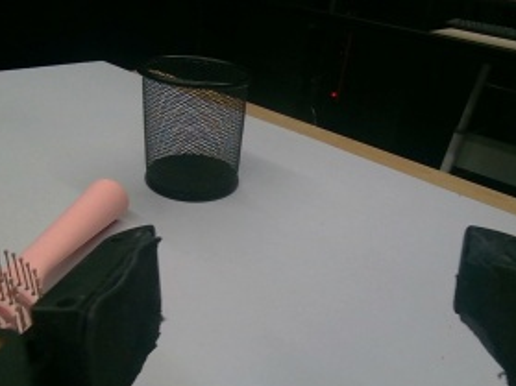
Estimate the distance from the camera to the cup. Answer in a sentence. Relative to the camera, the cup sits at a depth of 28 centimetres.
Does the cup surpass 14 centimetres in width? True or false? False.
I'm curious how long the cup is. Answer in a sentence. The longest side of the cup is approximately 13 centimetres.
For a two-finger grasp, how wide is the pink handle? Answer in a sentence. The real width of the pink handle is roughly 2 centimetres.
